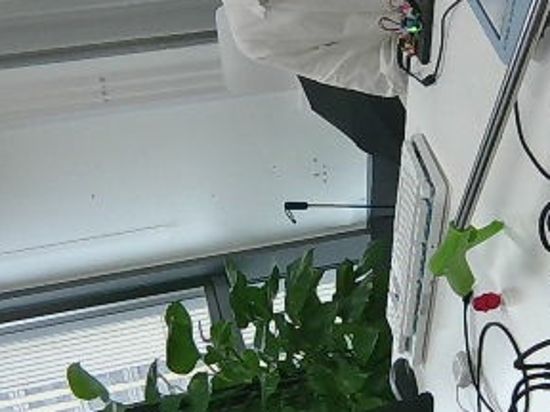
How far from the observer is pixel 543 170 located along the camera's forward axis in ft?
3.042

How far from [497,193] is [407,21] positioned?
0.317m

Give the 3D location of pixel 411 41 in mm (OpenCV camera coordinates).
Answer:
(193, -233, 1251)

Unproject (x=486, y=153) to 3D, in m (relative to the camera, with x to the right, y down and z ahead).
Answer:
(0.220, -0.055, 0.912)

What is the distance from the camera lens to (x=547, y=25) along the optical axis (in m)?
0.875

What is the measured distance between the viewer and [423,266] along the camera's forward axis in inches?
54.08

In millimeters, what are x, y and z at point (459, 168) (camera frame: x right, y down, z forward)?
(250, -51, 1193)

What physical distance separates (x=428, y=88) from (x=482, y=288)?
299 millimetres

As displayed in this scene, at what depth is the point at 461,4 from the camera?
109.4 cm

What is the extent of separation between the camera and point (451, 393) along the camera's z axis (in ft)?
4.564

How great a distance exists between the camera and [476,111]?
3.574 feet

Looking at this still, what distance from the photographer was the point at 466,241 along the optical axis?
101.3 cm

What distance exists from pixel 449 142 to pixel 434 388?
0.487 m

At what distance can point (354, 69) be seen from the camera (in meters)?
1.680

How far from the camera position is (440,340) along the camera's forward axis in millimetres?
1414
